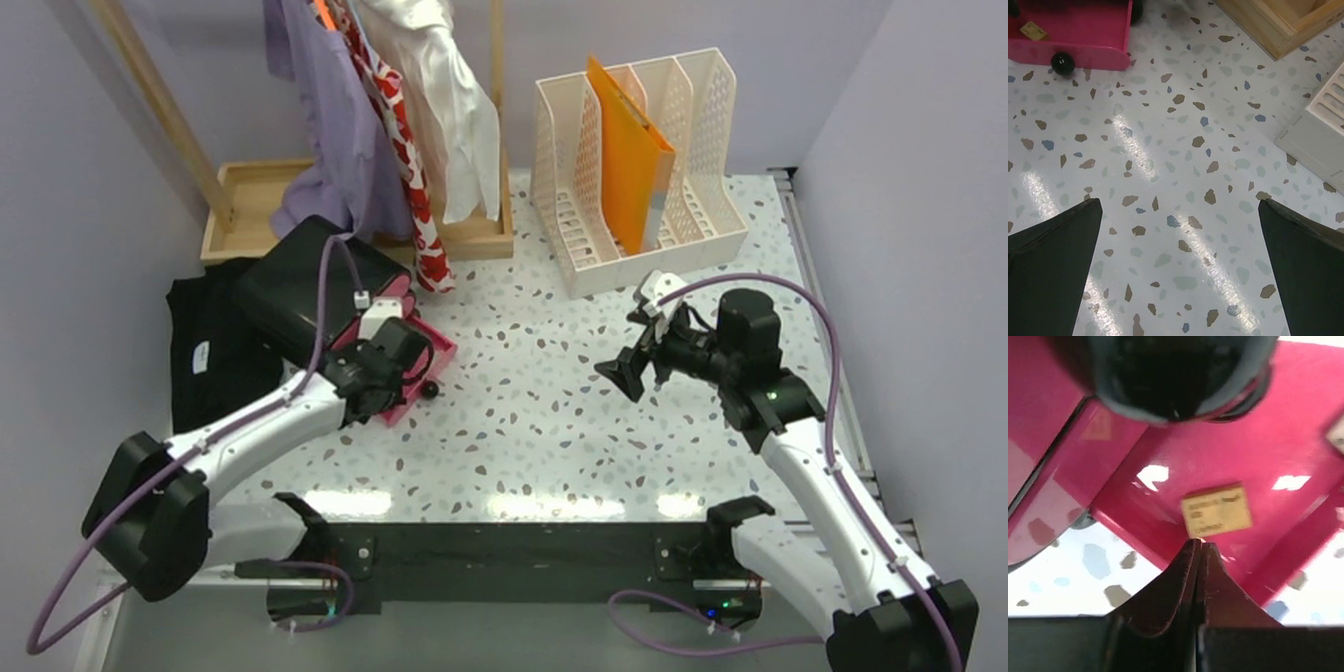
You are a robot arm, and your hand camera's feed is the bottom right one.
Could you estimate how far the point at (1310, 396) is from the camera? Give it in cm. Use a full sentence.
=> From the lens, the point at (1310, 396) is about 17.2 centimetres away.
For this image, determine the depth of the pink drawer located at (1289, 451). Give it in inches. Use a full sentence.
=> The distance from the camera to the pink drawer located at (1289, 451) is 7.1 inches.
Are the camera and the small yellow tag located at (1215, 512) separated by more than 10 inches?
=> No
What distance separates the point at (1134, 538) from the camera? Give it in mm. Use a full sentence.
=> The distance between the lens and the point at (1134, 538) is 173 millimetres.
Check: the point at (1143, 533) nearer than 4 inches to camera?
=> No
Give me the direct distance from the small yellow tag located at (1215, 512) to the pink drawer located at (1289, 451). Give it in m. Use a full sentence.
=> The distance from the small yellow tag located at (1215, 512) to the pink drawer located at (1289, 451) is 0.050 metres.
